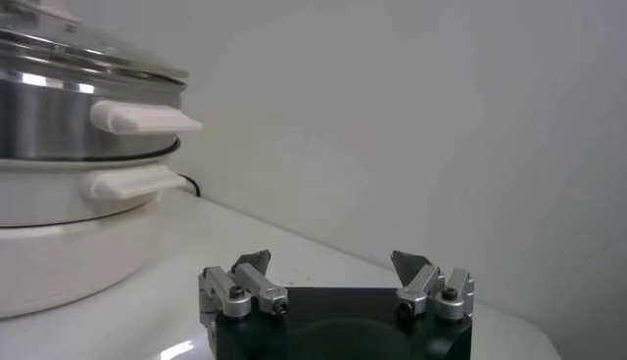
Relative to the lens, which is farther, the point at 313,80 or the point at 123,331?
the point at 313,80

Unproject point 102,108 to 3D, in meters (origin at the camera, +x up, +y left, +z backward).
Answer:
(0.057, 0.168, -0.248)

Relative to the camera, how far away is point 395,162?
516 millimetres

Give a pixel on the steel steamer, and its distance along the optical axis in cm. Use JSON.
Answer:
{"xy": [70, 122], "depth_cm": 24.0}

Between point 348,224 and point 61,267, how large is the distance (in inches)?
15.48

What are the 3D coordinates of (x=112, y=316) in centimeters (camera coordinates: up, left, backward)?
(-13.1, 19.9, -30.9)

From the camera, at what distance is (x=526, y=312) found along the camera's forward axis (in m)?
0.49

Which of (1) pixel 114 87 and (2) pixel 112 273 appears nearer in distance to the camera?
(1) pixel 114 87

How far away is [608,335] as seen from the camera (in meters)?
0.46

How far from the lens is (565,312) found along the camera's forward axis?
473mm

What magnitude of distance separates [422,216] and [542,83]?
0.819ft

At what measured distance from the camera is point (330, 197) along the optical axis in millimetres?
558

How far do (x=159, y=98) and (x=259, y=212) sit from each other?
1.086 feet

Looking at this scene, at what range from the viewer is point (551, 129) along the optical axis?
17.40 inches

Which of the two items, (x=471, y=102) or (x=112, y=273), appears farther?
(x=471, y=102)

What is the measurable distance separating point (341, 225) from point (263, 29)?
14.39 inches

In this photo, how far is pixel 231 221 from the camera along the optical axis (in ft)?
1.86

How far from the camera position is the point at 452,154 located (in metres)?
0.49
